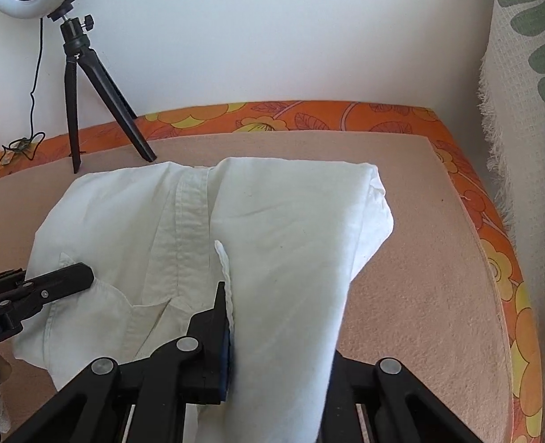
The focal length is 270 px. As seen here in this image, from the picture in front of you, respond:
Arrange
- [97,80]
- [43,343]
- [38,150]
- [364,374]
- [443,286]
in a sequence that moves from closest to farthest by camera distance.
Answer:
1. [364,374]
2. [43,343]
3. [443,286]
4. [97,80]
5. [38,150]

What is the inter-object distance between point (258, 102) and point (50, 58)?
13.65 inches

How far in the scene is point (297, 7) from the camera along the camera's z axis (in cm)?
25.9

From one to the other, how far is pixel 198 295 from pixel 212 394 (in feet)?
0.335

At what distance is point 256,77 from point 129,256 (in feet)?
0.947

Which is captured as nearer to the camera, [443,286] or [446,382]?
[446,382]

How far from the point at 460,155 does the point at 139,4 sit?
456mm

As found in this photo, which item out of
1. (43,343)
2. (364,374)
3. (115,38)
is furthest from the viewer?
(115,38)

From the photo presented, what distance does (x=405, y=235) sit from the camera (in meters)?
0.229

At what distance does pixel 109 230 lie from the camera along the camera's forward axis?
0.178 metres

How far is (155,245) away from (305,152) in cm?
19.0

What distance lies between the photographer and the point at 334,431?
0.049 m

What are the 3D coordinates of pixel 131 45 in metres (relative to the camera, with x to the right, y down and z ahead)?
(-0.185, -0.244, 0.282)

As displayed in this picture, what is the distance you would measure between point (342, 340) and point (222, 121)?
29.6cm

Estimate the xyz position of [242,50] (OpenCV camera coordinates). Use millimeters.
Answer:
(-33, -223, 307)

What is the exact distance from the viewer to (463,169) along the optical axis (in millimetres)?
278

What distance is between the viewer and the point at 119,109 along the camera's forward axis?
259mm

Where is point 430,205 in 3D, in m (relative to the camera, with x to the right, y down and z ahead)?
(0.162, -0.016, 0.247)

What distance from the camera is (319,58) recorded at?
31.5cm

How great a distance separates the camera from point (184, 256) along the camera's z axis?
173 millimetres

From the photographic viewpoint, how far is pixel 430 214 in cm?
24.1

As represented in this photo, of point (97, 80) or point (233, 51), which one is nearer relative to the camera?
point (97, 80)
